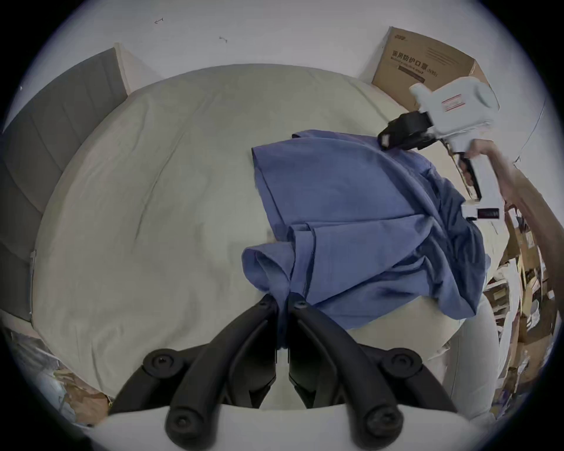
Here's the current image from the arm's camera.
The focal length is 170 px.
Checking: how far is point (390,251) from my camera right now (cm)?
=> 15.9 centimetres
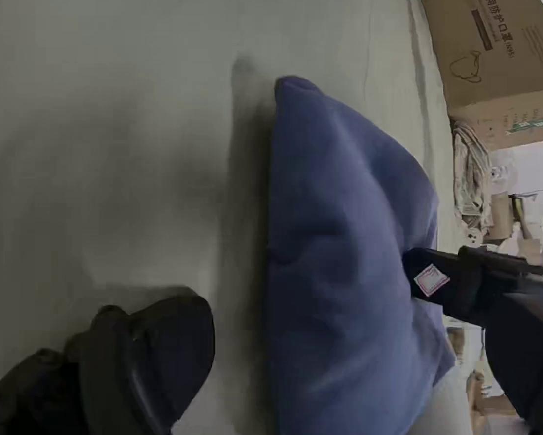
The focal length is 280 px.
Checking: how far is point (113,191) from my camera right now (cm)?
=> 8.8 centimetres
